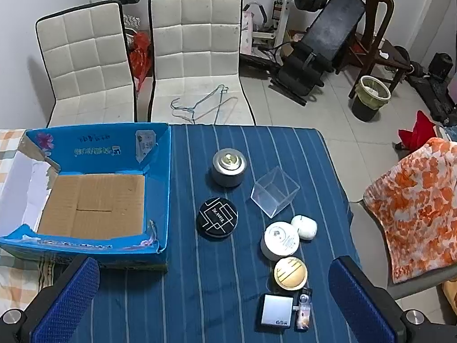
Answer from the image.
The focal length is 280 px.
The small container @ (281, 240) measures 0.073 m across.
